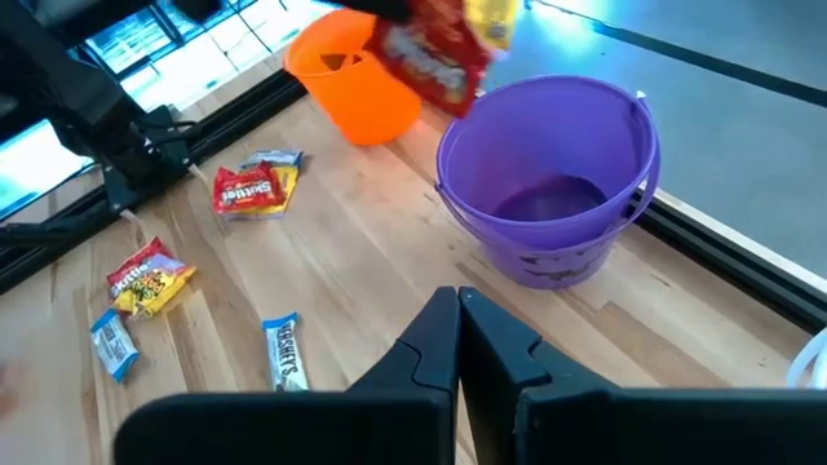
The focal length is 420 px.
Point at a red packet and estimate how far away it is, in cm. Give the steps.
Location: (246, 191)
Edge pixels: (213, 191), (279, 185)
Span in pixels = sqrt((279 - 213)**2 + (191 - 185)**2) = 66 px
Physical span ~ 7.9 cm
Distance = focal length * physical span / span in pixels = 420 * 7.9 / 66 = 50.3 cm
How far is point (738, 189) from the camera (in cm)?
127.8
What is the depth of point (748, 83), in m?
1.51
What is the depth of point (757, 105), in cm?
144.0
